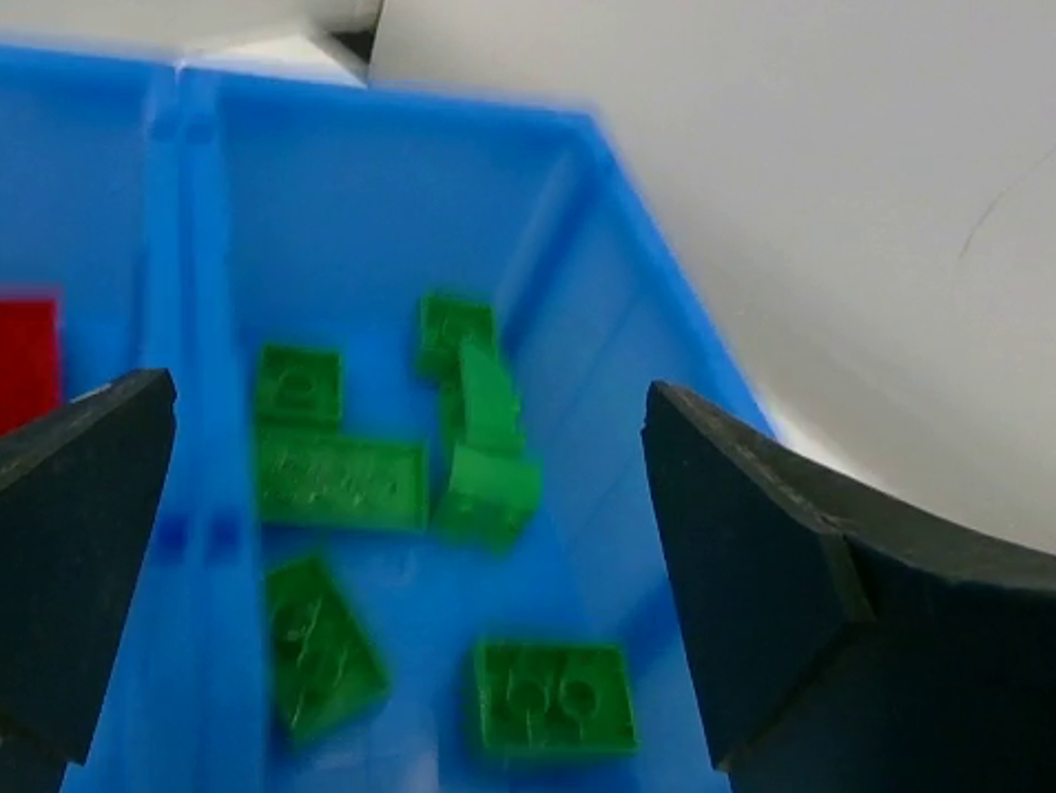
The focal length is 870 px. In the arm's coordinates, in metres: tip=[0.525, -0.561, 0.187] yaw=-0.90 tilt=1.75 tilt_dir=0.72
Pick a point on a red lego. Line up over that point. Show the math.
Red lego: pixel (7, 368)
Going straight down, the gripper lands at: (277, 732)
Error right in the picture ≈ -0.104 m
Error up in the picture ≈ 0.095 m
Picture right, in the arm's axes = (cos(yaw), sin(yaw)) = (cos(-0.90), sin(-0.90)) = (0.622, -0.783)
Picture up, in the arm's axes = (-sin(yaw), cos(yaw)) = (0.783, 0.622)
Move = error right × picture right + error up × picture up = -0.104 × (0.622, -0.783) + 0.095 × (0.783, 0.622) = (0.010, 0.141) m
Target = tip + move = (0.525, -0.561) + (0.010, 0.141) = (0.535, -0.420) m
Distance to move = √(0.010² + 0.141²) = 0.141 m
Lined up before moving (within 0.02 m)? 0.141 ≥ 0.02, so no
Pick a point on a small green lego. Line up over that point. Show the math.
Small green lego: pixel (297, 379)
Going straight down, the gripper lands at: (277, 732)
Error right in the picture ≈ -0.012 m, ignoring height (the point only appears right of the landing spot because of the viewpoint)
Error up in the picture ≈ 0.118 m
Picture right, in the arm's axes = (cos(yaw), sin(yaw)) = (cos(-0.90), sin(-0.90)) = (0.622, -0.783)
Picture up, in the arm's axes = (-sin(yaw), cos(yaw)) = (0.783, 0.622)
Move = error right × picture right + error up × picture up = -0.012 × (0.622, -0.783) + 0.118 × (0.783, 0.622) = (0.085, 0.083) m
Target = tip + move = (0.525, -0.561) + (0.085, 0.083) = (0.610, -0.478) m
Distance to move = √(0.085² + 0.083²) = 0.119 m
Lined up before moving (within 0.02 m)? 0.119 ≥ 0.02, so no
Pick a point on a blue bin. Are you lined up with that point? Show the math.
Blue bin: pixel (213, 218)
Going straight down, the gripper lands at: (277, 732)
Error right in the picture ≈ -0.045 m
Error up in the picture ≈ 0.080 m
Picture right, in the arm's axes = (cos(yaw), sin(yaw)) = (cos(-0.90), sin(-0.90)) = (0.622, -0.783)
Picture up, in the arm's axes = (-sin(yaw), cos(yaw)) = (0.783, 0.622)
Move = error right × picture right + error up × picture up = -0.045 × (0.622, -0.783) + 0.080 × (0.783, 0.622) = (0.035, 0.085) m
Target = tip + move = (0.525, -0.561) + (0.035, 0.085) = (0.560, -0.476) m
Distance to move = √(0.035² + 0.085²) = 0.092 m
Lined up (within 0.02 m)? 0.092 ≥ 0.02, so no
